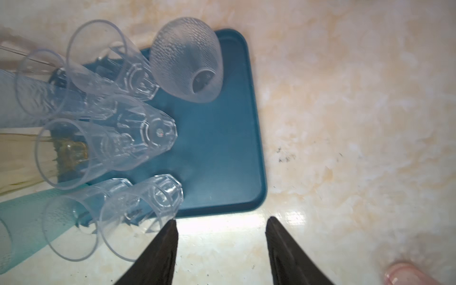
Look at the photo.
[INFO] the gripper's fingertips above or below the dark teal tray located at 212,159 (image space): Below
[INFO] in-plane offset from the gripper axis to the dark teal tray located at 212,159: Left by 0.7 inches, down by 2.5 inches
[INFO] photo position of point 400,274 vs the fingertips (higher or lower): Lower
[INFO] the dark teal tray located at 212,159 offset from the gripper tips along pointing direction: 6.4 inches
